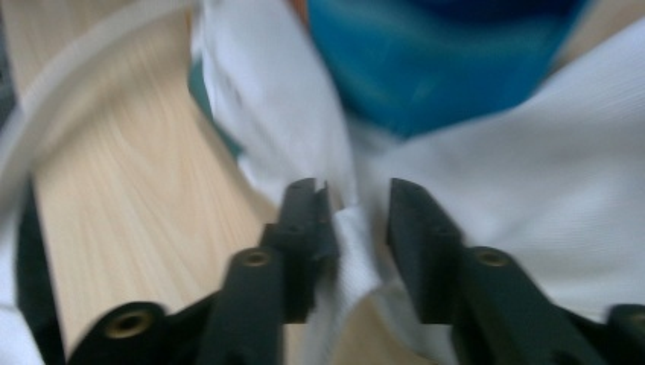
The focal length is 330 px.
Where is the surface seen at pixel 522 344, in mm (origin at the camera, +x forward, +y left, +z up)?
(47, -29, -23)

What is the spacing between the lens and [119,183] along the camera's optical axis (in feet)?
0.56

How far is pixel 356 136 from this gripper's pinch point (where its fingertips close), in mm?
63

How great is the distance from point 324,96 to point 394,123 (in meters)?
0.05

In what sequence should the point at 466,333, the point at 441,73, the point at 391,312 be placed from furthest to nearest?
1. the point at 441,73
2. the point at 391,312
3. the point at 466,333

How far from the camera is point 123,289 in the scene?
14.7cm

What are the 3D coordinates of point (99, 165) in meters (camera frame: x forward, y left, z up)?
(0.175, 0.118, 0.009)

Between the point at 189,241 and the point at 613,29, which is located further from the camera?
the point at 613,29

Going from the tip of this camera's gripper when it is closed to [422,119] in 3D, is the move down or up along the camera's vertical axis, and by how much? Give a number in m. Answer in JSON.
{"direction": "up", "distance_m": 0.037}

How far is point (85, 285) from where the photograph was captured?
5.85 inches

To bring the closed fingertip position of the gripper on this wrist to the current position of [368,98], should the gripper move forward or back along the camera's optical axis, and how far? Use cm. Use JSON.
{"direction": "forward", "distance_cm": 4.6}

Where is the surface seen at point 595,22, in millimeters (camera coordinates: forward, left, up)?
(195, -163, 95)

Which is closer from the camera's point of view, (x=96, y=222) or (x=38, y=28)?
(x=96, y=222)

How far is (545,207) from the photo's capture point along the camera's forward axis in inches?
5.47

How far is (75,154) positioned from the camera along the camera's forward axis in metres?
0.18

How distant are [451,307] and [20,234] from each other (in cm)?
20.0

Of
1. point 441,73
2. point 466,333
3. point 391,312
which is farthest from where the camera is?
point 441,73

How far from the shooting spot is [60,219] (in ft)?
0.54

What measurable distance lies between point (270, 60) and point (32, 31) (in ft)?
0.67

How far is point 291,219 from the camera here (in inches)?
3.18

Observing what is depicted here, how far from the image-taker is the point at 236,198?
6.35 inches

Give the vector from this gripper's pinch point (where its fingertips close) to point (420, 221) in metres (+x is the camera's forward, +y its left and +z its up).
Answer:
(-0.034, -0.015, -0.003)

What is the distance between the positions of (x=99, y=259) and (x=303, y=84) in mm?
124

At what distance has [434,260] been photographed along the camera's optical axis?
0.07m

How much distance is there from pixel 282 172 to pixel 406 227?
69 mm

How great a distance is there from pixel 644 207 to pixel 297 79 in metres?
0.15

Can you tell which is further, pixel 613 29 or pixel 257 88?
pixel 613 29
